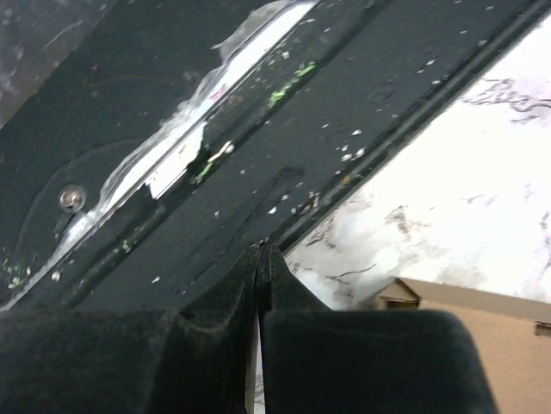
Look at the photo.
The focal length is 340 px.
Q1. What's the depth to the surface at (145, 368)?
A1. 3.1 centimetres.

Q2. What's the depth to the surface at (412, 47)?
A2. 14.3 centimetres.

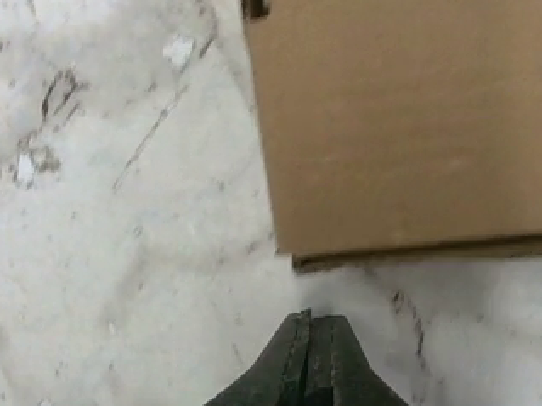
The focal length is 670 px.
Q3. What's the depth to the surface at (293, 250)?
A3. 11.6 centimetres.

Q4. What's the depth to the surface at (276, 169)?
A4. 11.4 centimetres.

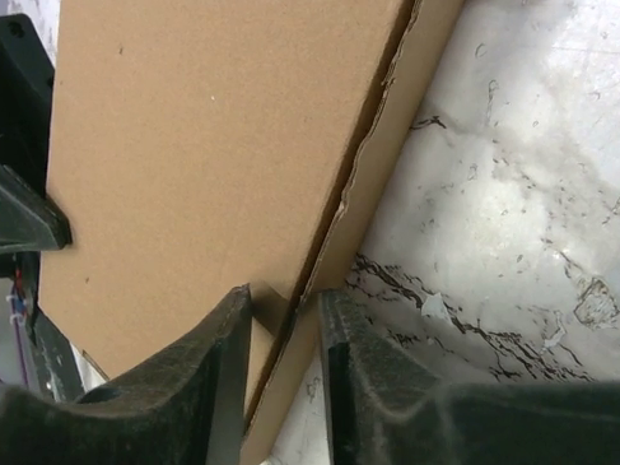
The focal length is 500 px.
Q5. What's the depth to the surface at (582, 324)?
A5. 11.1 centimetres.

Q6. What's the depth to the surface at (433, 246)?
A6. 14.2 centimetres.

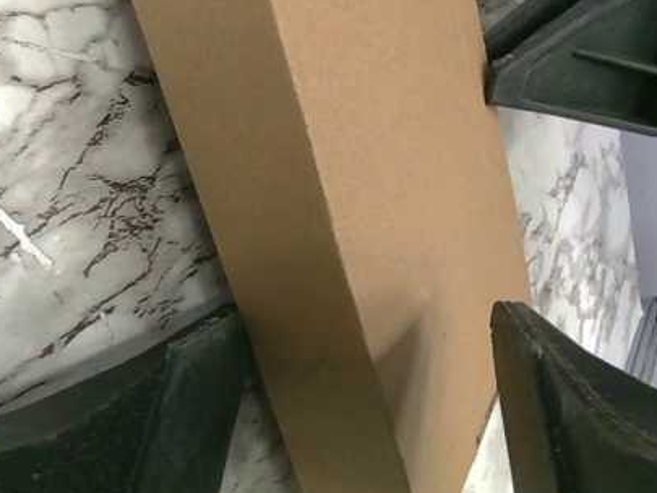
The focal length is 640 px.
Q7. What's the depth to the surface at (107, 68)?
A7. 13.4 centimetres.

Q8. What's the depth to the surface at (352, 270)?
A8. 12.8 centimetres.

